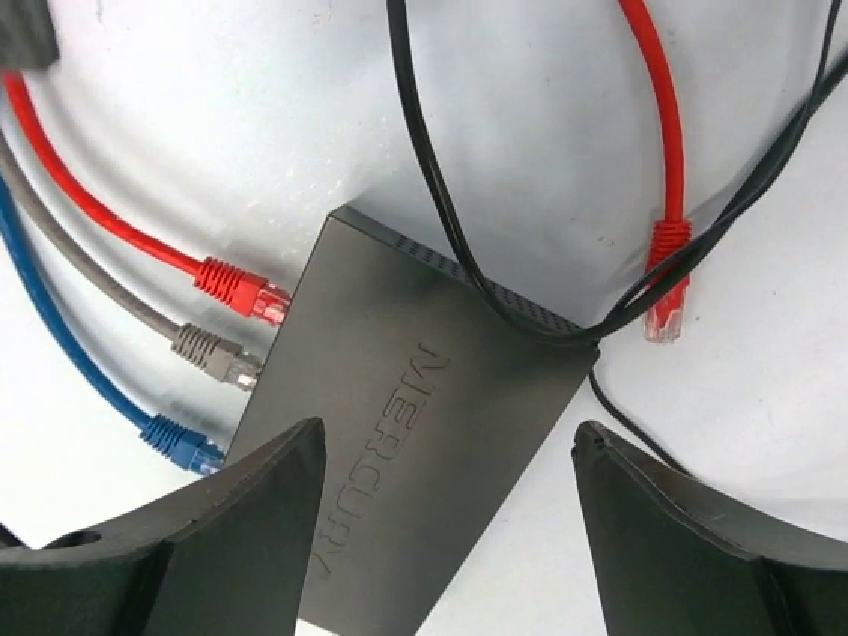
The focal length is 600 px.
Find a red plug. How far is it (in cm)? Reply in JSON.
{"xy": [244, 292], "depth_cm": 21.0}
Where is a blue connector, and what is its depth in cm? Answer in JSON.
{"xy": [187, 447], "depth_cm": 23.4}
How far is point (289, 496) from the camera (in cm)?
12.0
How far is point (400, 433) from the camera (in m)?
0.219
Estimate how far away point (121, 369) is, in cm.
24.0
